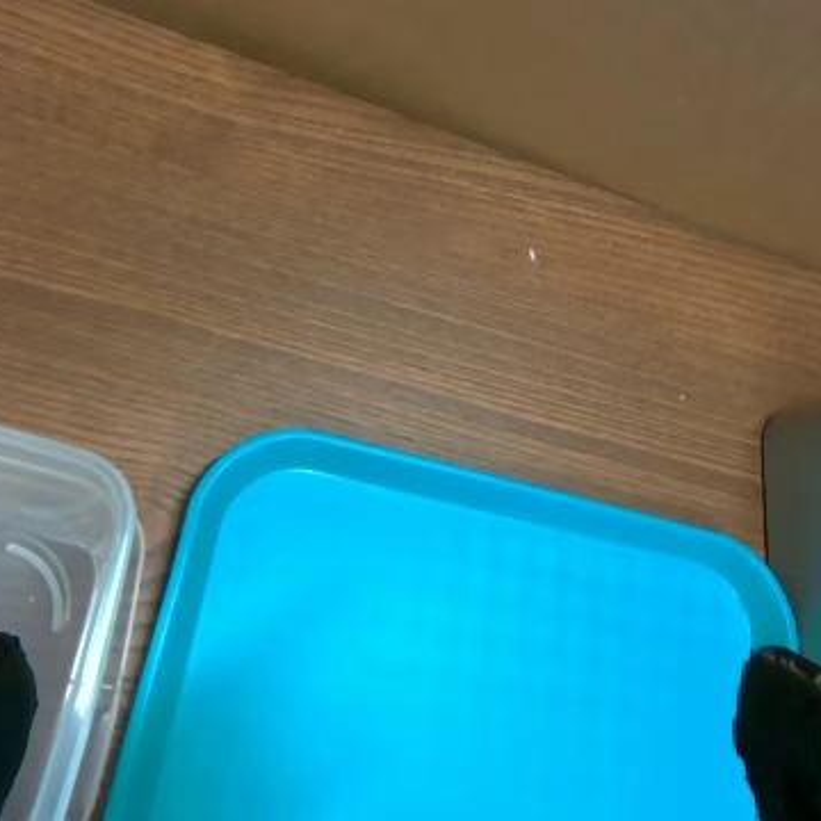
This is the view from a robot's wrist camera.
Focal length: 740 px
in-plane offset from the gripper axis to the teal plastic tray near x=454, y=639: 31mm right; 165mm down
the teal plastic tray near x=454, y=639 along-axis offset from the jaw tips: 183mm
